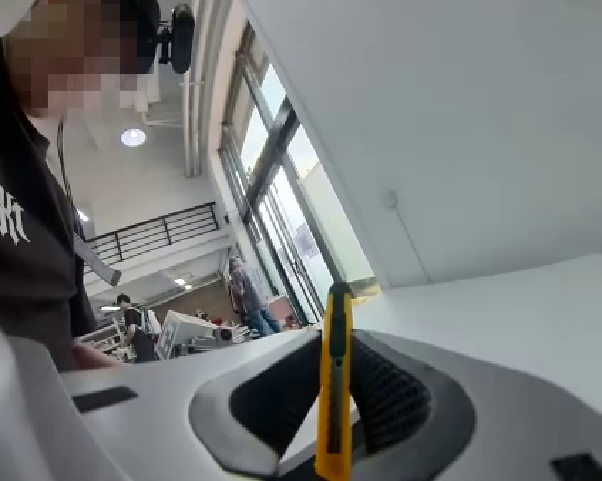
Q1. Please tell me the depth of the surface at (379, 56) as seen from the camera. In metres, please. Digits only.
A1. 0.833

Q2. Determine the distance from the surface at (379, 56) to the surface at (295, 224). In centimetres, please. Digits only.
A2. 219.8

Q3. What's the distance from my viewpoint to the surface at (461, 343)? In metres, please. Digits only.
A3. 0.458

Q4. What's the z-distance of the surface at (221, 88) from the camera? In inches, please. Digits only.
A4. 127.6

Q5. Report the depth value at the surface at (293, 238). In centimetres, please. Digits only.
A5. 303.8

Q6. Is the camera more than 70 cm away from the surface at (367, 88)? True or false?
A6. True

